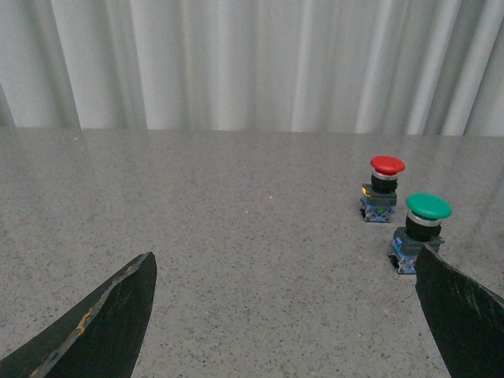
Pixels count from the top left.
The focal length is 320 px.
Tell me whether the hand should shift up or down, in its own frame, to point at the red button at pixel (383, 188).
Down.
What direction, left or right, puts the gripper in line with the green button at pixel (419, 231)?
Right.
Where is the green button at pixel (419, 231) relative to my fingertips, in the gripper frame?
Right by 14.5 centimeters, then down by 10.4 centimeters, then forward by 15.3 centimeters.
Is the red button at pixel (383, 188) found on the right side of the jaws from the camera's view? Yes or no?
Yes.
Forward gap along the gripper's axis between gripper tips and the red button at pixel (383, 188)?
24.1 centimeters.
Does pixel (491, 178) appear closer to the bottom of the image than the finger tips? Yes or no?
No.
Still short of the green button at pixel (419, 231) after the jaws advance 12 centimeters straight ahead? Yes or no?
Yes.
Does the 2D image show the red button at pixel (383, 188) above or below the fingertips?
Above.
